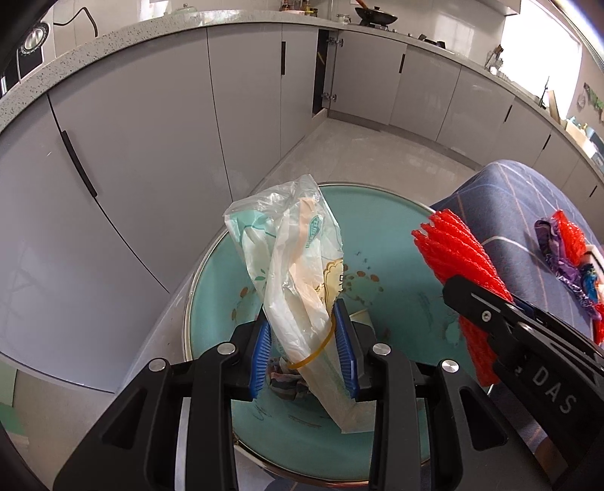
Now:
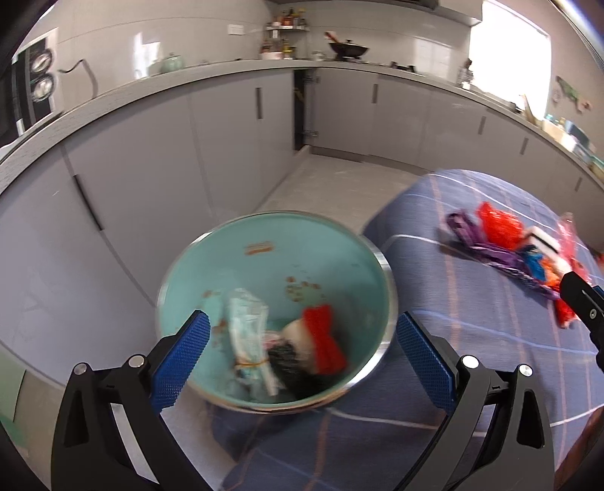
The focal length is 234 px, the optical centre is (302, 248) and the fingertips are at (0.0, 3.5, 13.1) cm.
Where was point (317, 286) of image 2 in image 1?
[375, 277]
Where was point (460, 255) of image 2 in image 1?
[543, 267]
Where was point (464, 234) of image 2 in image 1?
[555, 248]
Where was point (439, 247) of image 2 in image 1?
[531, 257]
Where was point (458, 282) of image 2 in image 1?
[548, 301]
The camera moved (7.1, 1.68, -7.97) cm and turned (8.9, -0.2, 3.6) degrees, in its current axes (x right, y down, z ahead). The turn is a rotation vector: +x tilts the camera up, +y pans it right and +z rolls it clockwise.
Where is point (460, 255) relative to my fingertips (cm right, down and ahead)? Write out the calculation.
In image 1: (543, 267)
Lens distortion: too large to triangulate
Depth ≈ 20.8 cm
Right of the camera ≈ 16.9 cm
Down from the camera ≈ 0.7 cm
Offset = (right, down, depth) - fingertips = (16.9, 0.7, 20.8) - (0.0, 3.5, 13.1) = (16.9, -2.8, 7.7) cm
Would closing now pinch that exact spot? no
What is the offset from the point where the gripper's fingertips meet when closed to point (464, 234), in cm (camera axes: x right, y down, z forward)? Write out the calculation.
In image 1: (555, 248)
Lens distortion: too large to triangulate
Depth ≈ 19.4 cm
Right of the camera ≈ 16.4 cm
Down from the camera ≈ -1.4 cm
Offset = (right, down, depth) - fingertips = (16.4, -1.4, 19.4) - (0.0, 3.5, 13.1) = (16.4, -4.9, 6.3) cm
Would closing now pinch that exact spot? no
